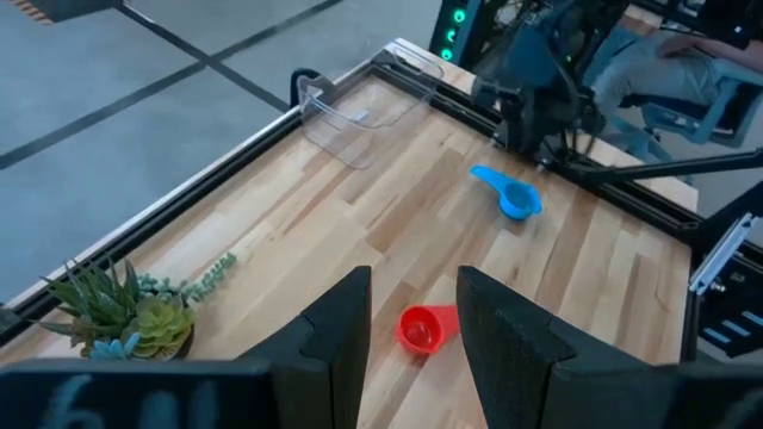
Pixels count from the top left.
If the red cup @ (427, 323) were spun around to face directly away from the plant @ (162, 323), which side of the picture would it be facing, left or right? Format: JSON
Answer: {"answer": "right"}
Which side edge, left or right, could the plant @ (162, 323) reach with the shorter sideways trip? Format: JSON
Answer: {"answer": "left"}
